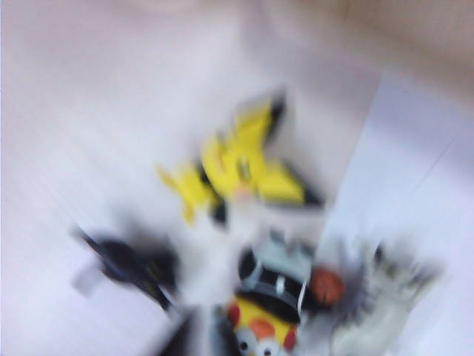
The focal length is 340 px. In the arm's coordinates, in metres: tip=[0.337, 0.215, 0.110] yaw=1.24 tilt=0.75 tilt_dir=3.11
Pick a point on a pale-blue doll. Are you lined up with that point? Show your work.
Pale-blue doll: pixel (278, 293)
Spot straight below the gripper: (254, 282)
Offset right in the picture ≈ 0.010 m
Offset up in the picture ≈ -0.004 m
Picture right, in the arm's axes = (cos(yaw), sin(yaw)) = (cos(1.24), sin(1.24)) = (0.325, 0.946)
Picture up, in the arm's axes = (-sin(yaw), cos(yaw)) = (-0.946, 0.325)
Move = offset right × picture right + offset up × picture up = 0.010 × (0.325, 0.946) + (-0.004) × (-0.946, 0.325) = (0.007, 0.008) m
New position = tip + move = (0.337, 0.215) + (0.007, 0.008) = (0.344, 0.223) m
Distance to move = √(0.007² + 0.008²) = 0.011 m
Lined up (within 0.02 m)? 0.011 < 0.02, so yes
